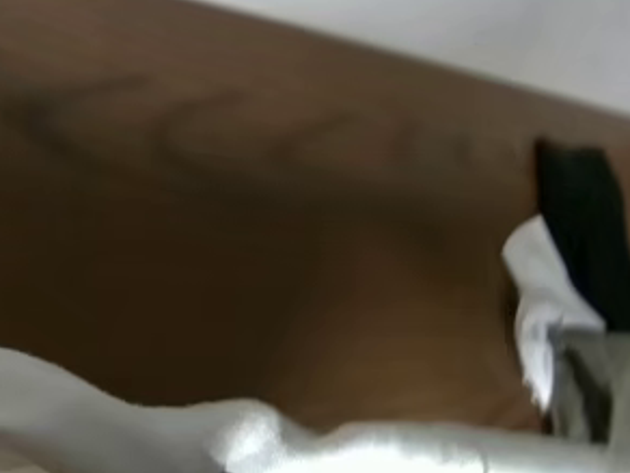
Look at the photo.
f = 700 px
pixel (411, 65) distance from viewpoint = 0.660 meters.
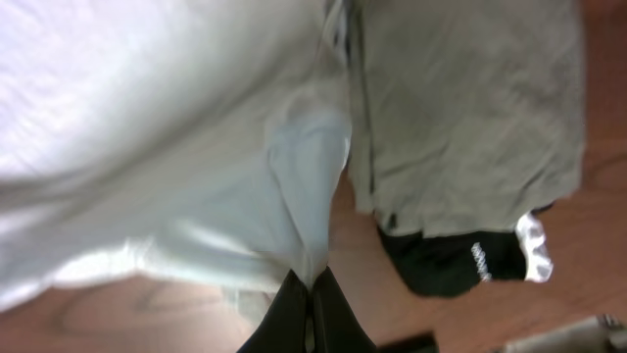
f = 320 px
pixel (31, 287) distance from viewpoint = 0.353 meters.
